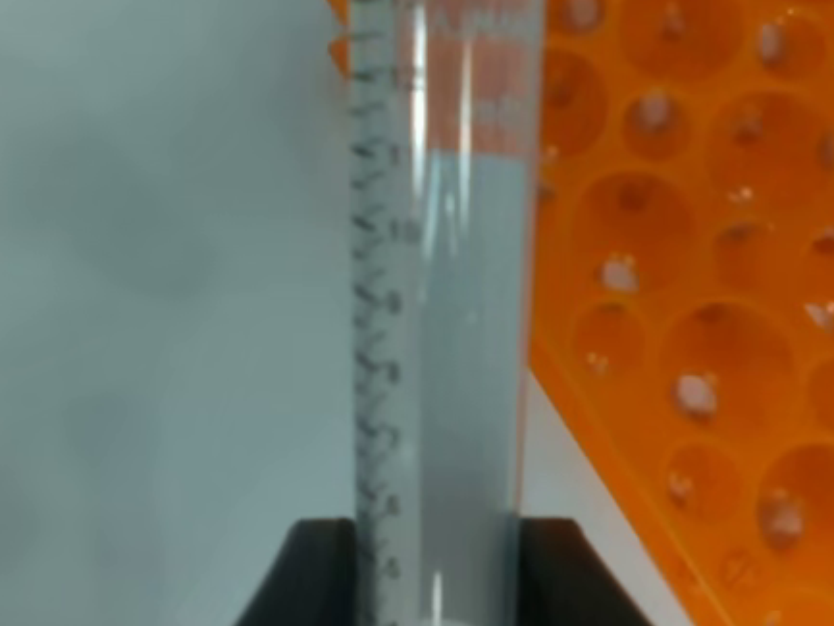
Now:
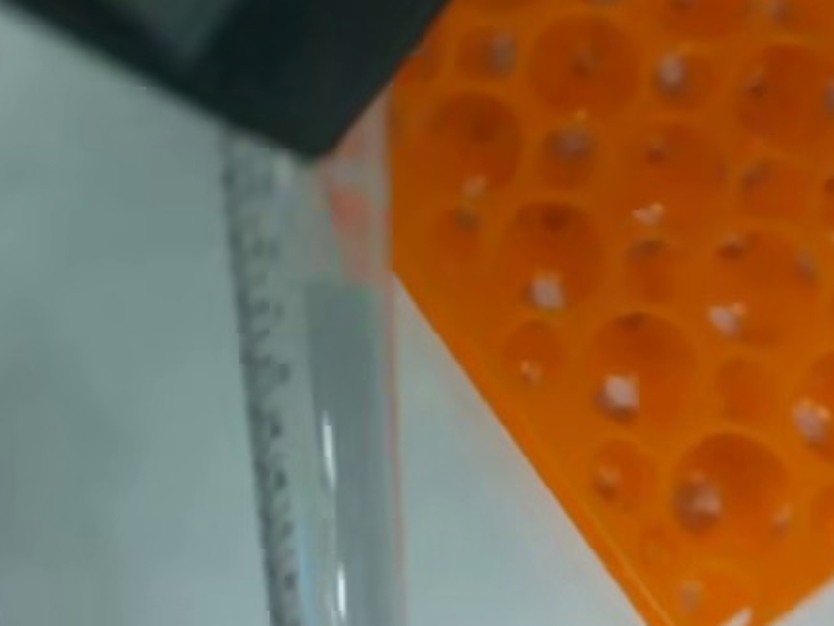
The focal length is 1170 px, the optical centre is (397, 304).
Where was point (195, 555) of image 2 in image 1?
[217, 545]
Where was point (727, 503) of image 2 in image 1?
[809, 525]
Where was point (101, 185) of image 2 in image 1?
[137, 136]
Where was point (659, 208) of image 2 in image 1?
[756, 187]
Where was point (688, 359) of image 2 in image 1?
[781, 358]
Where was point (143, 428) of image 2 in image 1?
[168, 402]
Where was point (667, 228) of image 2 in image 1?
[764, 210]
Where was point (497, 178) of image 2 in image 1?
[575, 146]
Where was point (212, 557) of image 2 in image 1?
[236, 548]
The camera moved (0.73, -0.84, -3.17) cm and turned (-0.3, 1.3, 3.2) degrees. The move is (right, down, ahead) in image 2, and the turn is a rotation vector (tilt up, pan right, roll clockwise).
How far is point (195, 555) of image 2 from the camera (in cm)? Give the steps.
Match in image 1: (217, 545)
Lens distortion: small
Corrected for the turn = (217, 545) rotated by (0.3, -1.3, -3.2) degrees = (204, 550)
Disparity in x = 204 − 195 = 9 px, too small to triangulate
Estimated depth ≈ 33.8 cm
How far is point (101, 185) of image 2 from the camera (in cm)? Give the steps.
Match in image 1: (137, 136)
Lens distortion: small
Corrected for the turn = (137, 136) rotated by (0.3, -1.3, -3.2) degrees = (100, 144)
Disparity in y = 144 − 185 = -41 px
Pixels from centre = 144 − 304 = -160 px
Depth = (focal length × move down − pixels from centre × move ahead) / disparity = (1170 × (-0.84) − (-160) × (-3.17)) / (-41) = (-982.8 − 507.2) / (-41) = -1490 / (-41) = 36.3 cm
